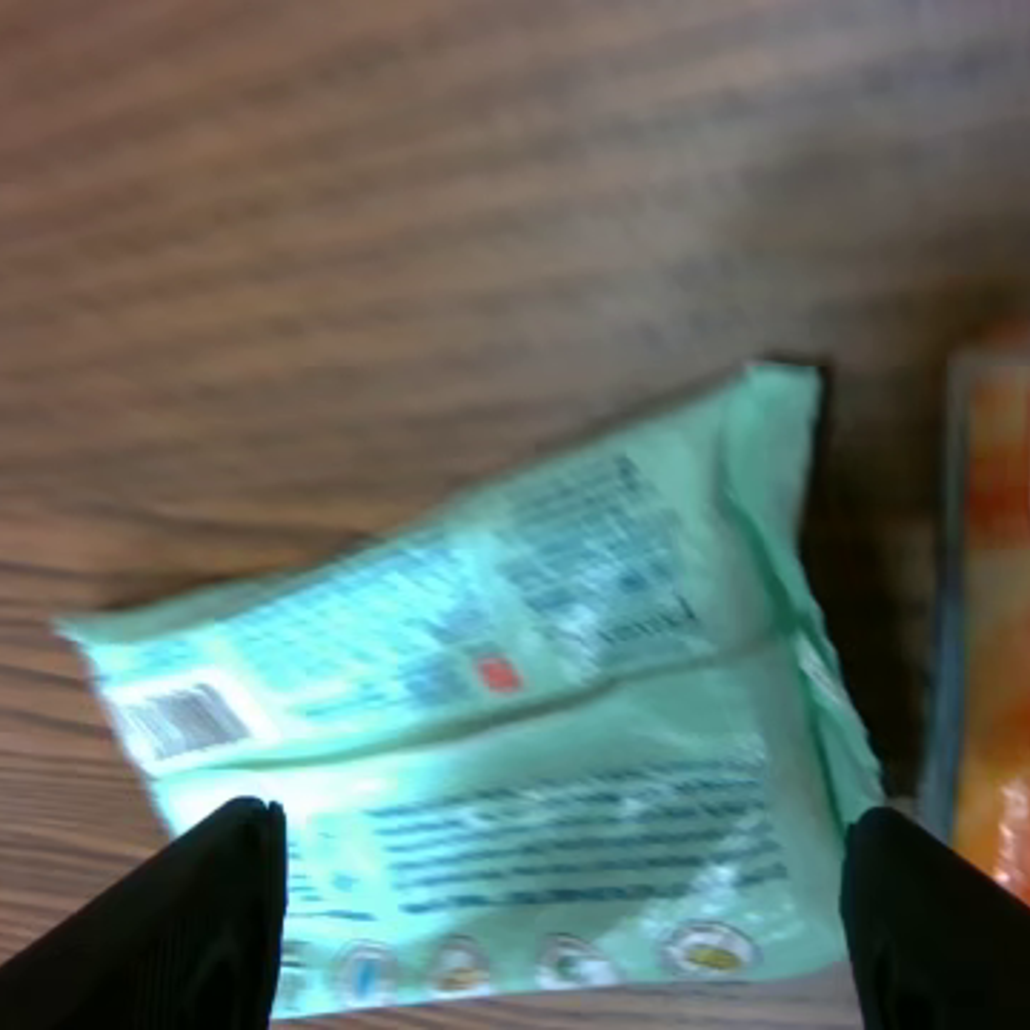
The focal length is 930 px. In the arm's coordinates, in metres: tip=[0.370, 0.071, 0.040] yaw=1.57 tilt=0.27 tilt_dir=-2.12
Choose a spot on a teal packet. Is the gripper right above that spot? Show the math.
Teal packet: pixel (527, 702)
Going straight down, the gripper lands at: (628, 705)
Gap right in the picture ≈ -0.015 m
Gap up in the picture ≈ -0.002 m
Picture right, in the arm's axes = (cos(yaw), sin(yaw)) = (cos(1.57), sin(1.57)) = (0.001, 1.000)
Picture up, in the arm's axes = (-sin(yaw), cos(yaw)) = (-1.000, 0.001)
Move = gap right · picture right + gap up · picture up = -0.015 · (0.001, 1.000) + (-0.002) · (-1.000, 0.001) = (0.002, -0.015) m
Goal = tip + move = (0.370, 0.071) + (0.002, -0.015) = (0.372, 0.056) m
Length of the move = √(0.002² + (-0.015)²) = 0.015 m
Lined up (within 0.02 m)? 0.015 < 0.02, so yes
